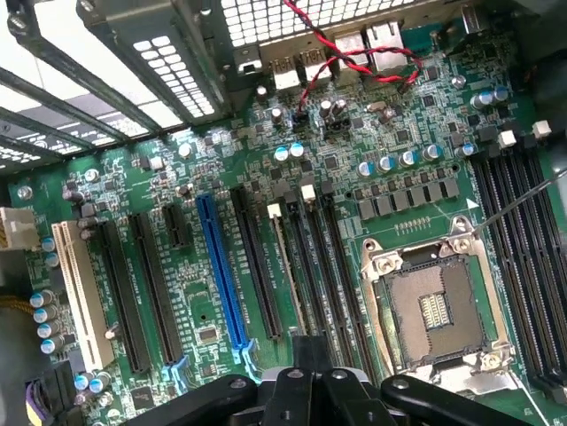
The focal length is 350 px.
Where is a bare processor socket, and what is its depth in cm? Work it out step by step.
Pixel: (434, 311)
Edges: (375, 330), (497, 299)
Size in pixels = √((497 - 375)² + (330 - 299)²) = 126 px
Actual size ≈ 7.6 cm
Depth = focal length · actual size / size in pixels = 350 · 7.6 / 126 = 21.1 cm
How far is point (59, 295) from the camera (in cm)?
20.8
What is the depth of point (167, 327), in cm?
20.3
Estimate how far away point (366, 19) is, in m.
0.175
